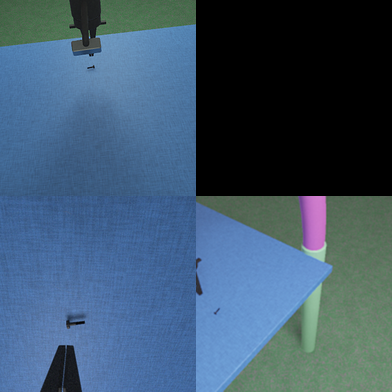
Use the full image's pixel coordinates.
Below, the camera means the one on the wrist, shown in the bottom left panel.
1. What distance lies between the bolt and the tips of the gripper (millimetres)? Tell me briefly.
approx 66 mm
